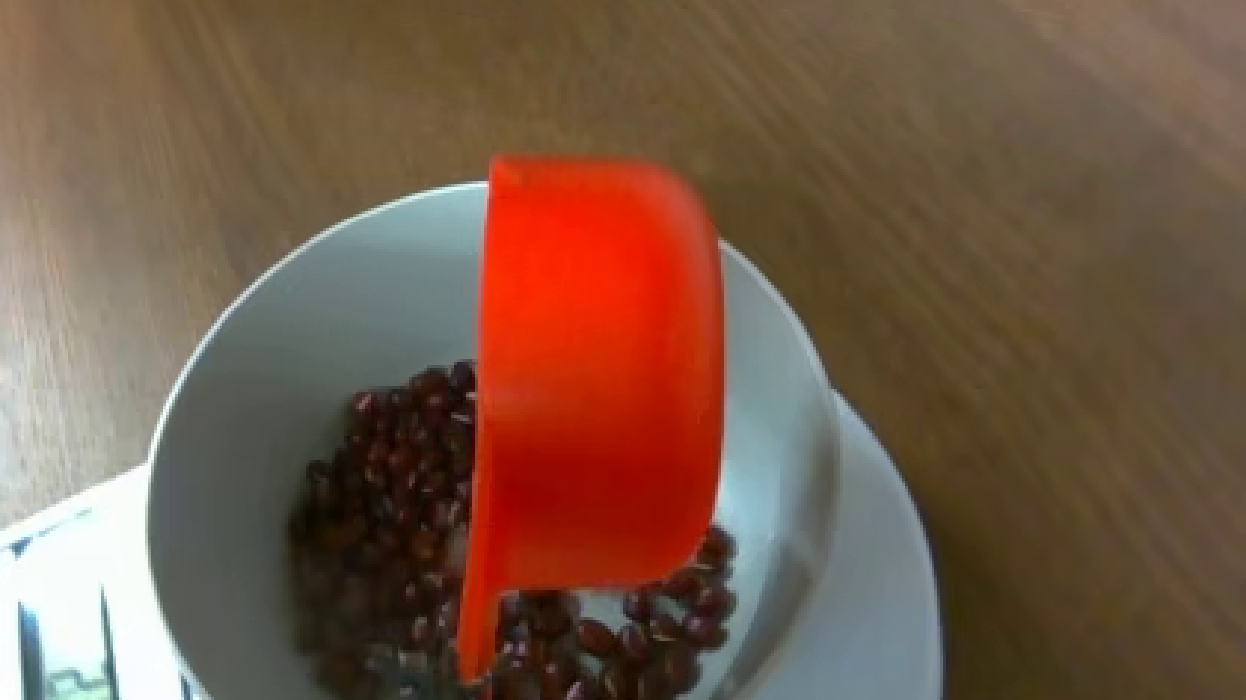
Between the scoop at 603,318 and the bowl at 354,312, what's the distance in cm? 11.3 cm
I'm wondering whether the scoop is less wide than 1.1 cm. No
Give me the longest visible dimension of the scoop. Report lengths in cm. 5.0 cm
